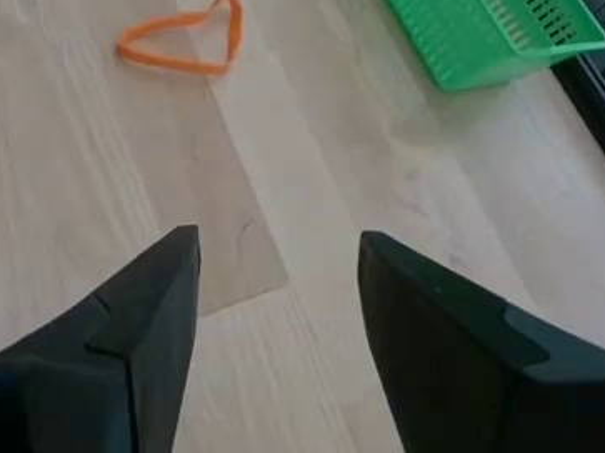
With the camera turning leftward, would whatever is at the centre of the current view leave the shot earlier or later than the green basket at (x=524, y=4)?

later

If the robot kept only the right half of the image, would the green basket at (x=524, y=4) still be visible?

yes

